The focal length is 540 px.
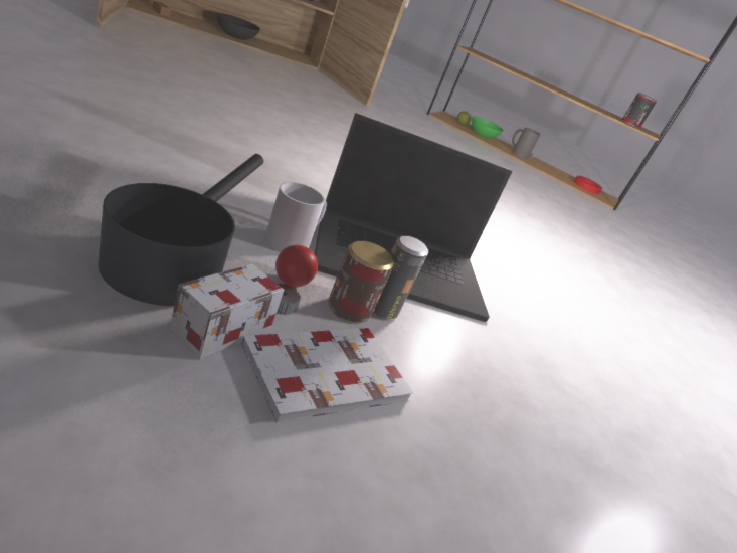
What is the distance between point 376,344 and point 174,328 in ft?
0.920

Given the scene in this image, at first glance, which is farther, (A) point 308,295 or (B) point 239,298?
(A) point 308,295

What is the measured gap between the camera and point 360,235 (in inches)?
42.19

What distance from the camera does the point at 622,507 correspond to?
2.315ft

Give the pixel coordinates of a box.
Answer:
(224,309)

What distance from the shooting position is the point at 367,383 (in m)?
0.708

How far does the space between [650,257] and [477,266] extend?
844mm

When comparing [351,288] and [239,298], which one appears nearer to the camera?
[239,298]

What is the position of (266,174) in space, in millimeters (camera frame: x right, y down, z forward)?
(-224, -226, 1192)

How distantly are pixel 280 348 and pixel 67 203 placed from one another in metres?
0.426

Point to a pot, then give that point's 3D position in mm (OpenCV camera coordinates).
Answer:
[169,225], at (-306, -78, 830)

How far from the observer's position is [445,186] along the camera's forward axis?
109.8cm

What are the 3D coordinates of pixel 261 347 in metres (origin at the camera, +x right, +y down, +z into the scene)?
(-0.138, 0.092, 0.695)

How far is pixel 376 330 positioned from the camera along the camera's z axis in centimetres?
84.4

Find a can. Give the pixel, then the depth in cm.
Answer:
[360, 282], 79.4 cm

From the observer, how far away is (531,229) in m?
1.520

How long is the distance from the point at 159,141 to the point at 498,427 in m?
0.886

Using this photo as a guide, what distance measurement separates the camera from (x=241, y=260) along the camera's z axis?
0.873 meters

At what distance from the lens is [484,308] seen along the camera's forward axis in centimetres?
100.4
